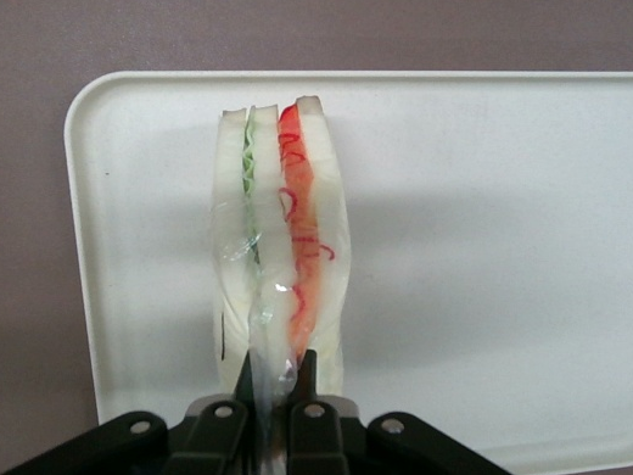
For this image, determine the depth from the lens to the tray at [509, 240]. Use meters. 0.295m
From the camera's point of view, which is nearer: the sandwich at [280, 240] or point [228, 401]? point [228, 401]
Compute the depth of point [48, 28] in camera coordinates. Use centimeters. 23.8cm
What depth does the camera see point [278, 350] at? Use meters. 0.152m
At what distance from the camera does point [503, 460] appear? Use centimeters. 32.9cm
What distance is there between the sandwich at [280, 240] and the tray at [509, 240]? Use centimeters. 18.2cm
